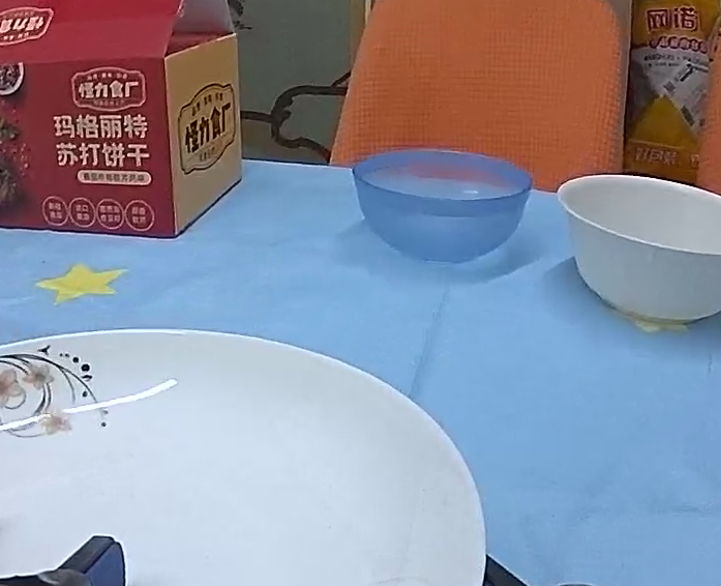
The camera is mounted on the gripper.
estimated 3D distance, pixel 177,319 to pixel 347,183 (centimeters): 22
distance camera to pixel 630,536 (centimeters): 22
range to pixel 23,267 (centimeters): 40
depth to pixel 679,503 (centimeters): 24
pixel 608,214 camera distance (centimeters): 41
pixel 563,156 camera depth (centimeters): 88
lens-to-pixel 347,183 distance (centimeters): 53
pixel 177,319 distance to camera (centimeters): 34
